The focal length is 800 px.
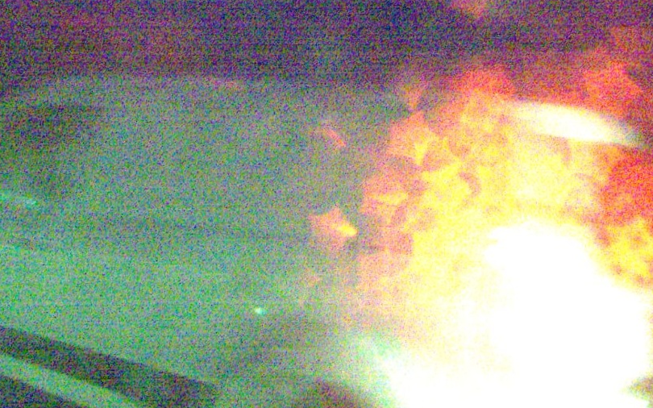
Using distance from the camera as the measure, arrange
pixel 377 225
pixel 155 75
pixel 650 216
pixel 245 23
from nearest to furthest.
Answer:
pixel 650 216 → pixel 377 225 → pixel 245 23 → pixel 155 75

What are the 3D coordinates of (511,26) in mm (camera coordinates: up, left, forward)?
(586, -632, 2709)

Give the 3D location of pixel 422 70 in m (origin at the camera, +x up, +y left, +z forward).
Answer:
(0.48, -0.36, 2.94)

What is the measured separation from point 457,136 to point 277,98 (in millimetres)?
800

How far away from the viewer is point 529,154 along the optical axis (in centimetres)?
267

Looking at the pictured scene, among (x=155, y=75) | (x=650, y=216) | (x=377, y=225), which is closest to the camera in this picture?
(x=650, y=216)

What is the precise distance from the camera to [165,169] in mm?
3345

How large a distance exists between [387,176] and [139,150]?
1214 mm

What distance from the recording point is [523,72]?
2751 millimetres

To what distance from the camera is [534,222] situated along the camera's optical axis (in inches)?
103

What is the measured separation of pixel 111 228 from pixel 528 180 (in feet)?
6.17

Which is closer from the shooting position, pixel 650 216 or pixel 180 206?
pixel 650 216

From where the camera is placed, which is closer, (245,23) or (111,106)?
(245,23)

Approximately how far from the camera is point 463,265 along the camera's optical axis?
2.71m

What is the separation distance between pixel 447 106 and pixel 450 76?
0.38 ft

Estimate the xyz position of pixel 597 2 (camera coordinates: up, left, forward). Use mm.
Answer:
(630, -879, 2568)

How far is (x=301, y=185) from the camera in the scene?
3079mm

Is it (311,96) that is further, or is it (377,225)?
(311,96)

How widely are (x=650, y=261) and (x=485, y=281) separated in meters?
0.51

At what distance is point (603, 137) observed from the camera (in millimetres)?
2565

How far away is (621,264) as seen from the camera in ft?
8.09

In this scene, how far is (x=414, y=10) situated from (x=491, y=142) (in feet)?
1.90

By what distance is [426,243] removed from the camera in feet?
9.07
